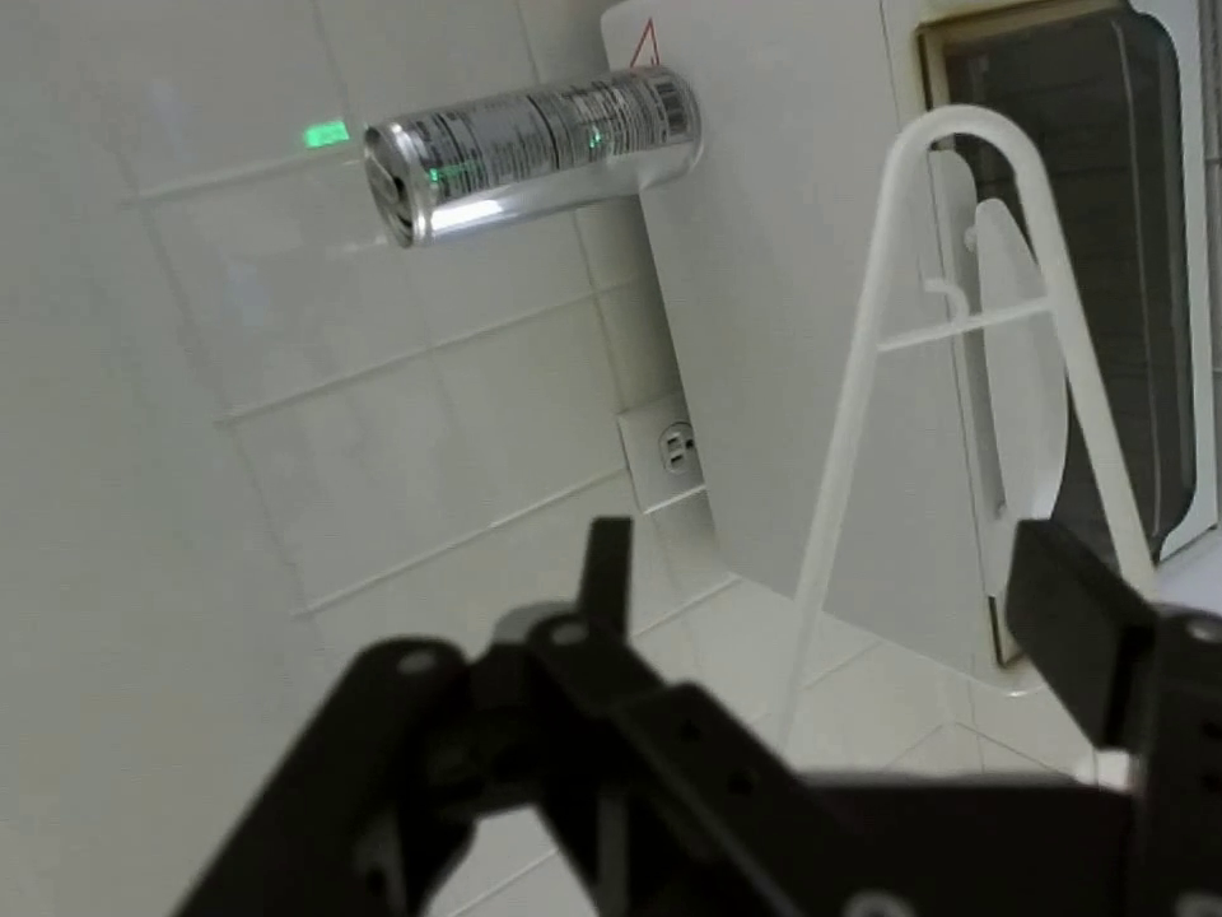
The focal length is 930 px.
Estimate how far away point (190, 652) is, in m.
0.497
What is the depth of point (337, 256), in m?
0.502
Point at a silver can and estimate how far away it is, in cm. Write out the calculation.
Location: (512, 157)
Opposite edges: (371, 190), (698, 110)
Span in pixels = sqrt((698 - 371)^2 + (190 - 110)^2) = 337 px
True span ≈ 16.3 cm
Depth = focal length * true span / span in pixels = 930 * 16.3 / 337 = 45.0 cm
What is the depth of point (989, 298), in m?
0.365
